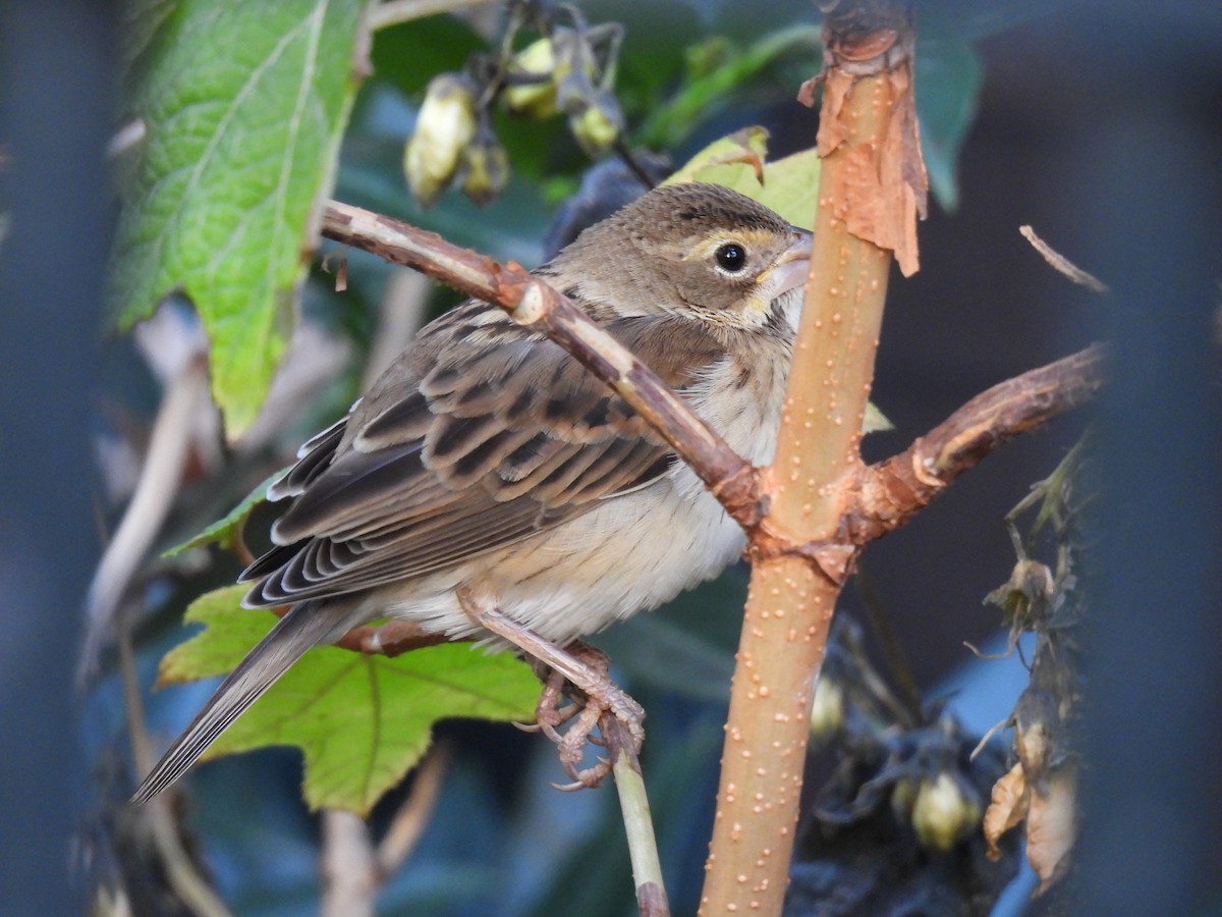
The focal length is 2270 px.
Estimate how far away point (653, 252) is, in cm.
41.3
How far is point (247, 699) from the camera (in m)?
0.335
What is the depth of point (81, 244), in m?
0.204
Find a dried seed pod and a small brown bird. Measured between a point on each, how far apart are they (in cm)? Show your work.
Dried seed pod: at (440, 136), depth ≈ 36.2 cm
Small brown bird: at (534, 453), depth ≈ 37.5 cm
Gap across the image ≈ 5.3 cm
Depth gap = 37.5 − 36.2 = 1.3 cm
Distance = √(gap across the image² + depth gap²) = √(5.3² + 1.3²) = 5.5 cm
